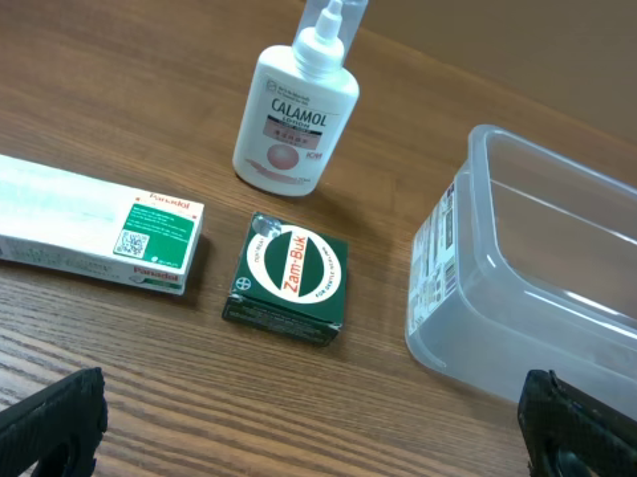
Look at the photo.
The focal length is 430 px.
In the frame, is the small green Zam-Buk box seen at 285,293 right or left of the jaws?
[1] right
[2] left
2

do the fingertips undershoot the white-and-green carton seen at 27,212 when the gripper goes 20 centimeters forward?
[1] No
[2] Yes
1

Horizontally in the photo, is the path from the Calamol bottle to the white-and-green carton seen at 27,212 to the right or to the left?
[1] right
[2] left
2

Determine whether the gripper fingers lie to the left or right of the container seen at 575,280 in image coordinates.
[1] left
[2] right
1

